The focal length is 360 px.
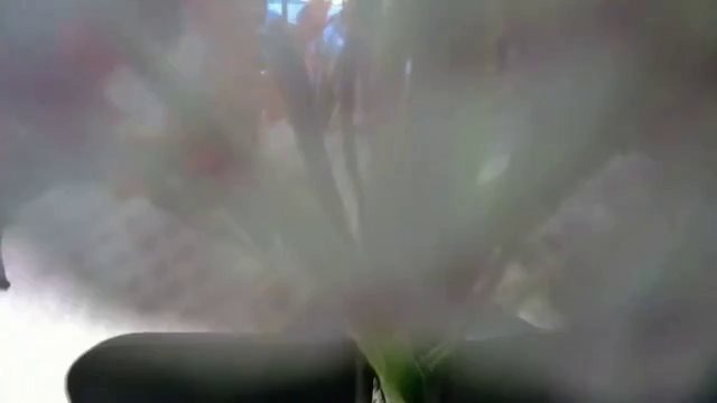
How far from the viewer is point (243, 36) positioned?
124 millimetres

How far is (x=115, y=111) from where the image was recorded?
0.12 meters

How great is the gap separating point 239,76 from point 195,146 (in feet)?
0.09

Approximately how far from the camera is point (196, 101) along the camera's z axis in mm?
125

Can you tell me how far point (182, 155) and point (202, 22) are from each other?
0.05 metres

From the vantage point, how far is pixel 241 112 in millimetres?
124

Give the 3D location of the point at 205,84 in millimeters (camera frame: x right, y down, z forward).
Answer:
(-52, -39, 125)

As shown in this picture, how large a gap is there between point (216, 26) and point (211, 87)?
2.1cm

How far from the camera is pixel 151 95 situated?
0.410 ft

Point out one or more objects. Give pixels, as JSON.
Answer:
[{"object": "green stem", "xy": [391, 375]}]

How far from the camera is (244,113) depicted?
4.86 inches

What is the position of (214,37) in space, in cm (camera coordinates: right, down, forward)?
(-4.9, -5.6, 12.5)

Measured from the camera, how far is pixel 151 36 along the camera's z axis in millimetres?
125

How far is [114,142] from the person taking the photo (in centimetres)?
12.4

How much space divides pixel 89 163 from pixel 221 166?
1.75 inches
